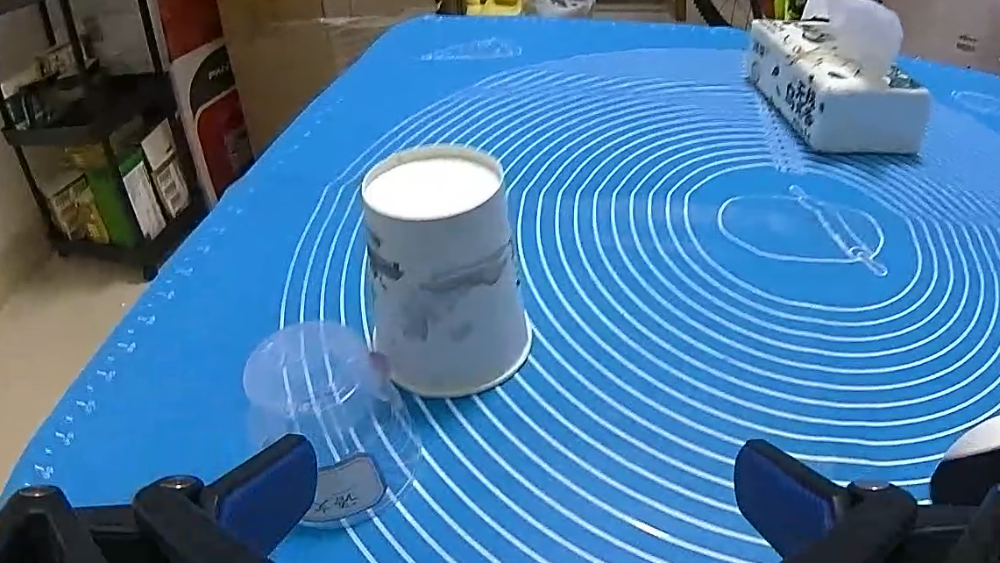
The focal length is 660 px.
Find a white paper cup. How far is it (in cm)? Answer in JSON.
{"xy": [440, 276], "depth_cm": 22.2}
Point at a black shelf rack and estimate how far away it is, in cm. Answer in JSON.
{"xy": [83, 109], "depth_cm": 87.2}
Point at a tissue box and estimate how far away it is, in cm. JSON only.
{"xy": [835, 82], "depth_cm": 36.8}
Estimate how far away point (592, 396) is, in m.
0.250
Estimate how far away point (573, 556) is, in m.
0.198
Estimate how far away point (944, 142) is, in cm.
41.8
